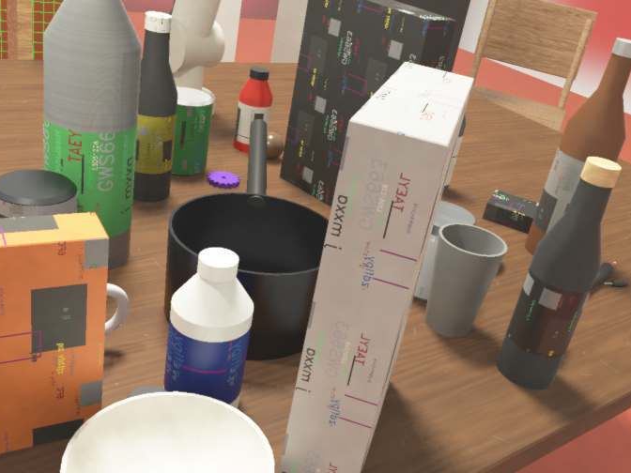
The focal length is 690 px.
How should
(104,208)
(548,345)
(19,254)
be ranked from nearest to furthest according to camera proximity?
1. (19,254)
2. (548,345)
3. (104,208)

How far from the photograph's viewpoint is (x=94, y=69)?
0.635 metres

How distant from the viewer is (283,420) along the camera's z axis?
583mm

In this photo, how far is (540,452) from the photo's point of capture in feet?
2.063

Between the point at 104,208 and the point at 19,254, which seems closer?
the point at 19,254

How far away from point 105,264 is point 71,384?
100mm

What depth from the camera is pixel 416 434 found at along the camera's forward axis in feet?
1.950

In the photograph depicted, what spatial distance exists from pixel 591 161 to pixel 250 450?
37.6cm

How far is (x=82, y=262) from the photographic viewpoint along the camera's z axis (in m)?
0.462

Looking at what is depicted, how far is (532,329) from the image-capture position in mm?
657

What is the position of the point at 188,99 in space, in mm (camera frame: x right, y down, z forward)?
(-173, -186, 951)

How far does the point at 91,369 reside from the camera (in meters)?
0.506

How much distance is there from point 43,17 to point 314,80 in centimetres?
190.4

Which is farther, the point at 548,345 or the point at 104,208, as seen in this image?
the point at 104,208

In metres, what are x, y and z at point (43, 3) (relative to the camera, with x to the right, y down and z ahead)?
(-0.959, -0.823, 2.477)

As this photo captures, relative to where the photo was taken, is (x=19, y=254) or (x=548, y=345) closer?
(x=19, y=254)

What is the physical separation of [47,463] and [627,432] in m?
1.629

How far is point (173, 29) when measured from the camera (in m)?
1.137

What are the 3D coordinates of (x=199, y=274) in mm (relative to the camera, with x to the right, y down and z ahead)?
(-87, 29, 526)

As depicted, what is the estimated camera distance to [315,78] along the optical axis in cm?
95.5

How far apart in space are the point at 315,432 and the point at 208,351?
114 mm

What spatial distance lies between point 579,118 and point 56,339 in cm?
68.9

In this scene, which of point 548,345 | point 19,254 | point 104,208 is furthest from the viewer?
point 104,208
